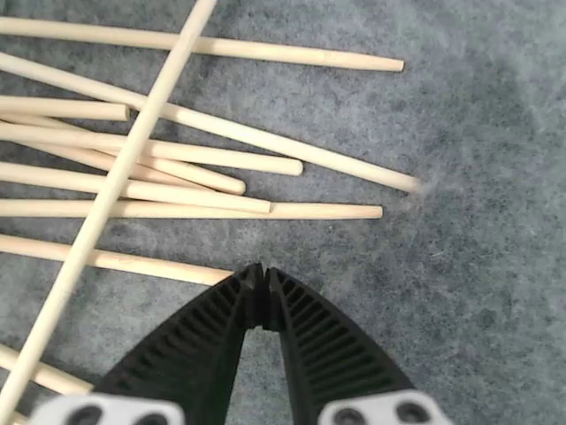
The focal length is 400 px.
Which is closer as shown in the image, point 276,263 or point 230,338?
point 230,338

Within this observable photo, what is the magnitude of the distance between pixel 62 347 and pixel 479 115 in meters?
0.168

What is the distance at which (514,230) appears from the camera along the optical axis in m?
0.145

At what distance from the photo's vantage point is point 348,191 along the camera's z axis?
0.472 ft

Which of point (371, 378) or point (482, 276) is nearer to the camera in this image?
point (371, 378)

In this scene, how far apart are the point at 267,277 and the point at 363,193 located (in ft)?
0.152

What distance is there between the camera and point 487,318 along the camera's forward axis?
14.1cm

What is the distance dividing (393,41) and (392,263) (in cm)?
8.4

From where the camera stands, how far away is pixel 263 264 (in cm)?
13.9

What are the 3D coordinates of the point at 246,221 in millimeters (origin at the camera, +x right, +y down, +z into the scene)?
(-16, 3, 140)

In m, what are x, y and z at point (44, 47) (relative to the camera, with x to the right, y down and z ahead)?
(-0.089, -0.060, 0.144)

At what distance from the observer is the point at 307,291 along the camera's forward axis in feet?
0.379

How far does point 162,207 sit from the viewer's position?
13.5 centimetres

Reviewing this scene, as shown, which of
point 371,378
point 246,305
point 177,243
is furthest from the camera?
point 177,243

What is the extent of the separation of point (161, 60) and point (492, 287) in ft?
0.473

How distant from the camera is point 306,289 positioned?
0.117 m

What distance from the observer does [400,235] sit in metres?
0.143

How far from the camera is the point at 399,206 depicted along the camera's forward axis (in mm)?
144

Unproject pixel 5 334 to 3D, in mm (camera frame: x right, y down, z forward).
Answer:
(-94, 40, 131)

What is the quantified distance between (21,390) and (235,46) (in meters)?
0.133

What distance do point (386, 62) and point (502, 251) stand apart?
0.265 ft

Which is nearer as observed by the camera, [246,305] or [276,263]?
[246,305]

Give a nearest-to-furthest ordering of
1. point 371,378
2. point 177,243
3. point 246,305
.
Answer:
point 371,378 < point 246,305 < point 177,243
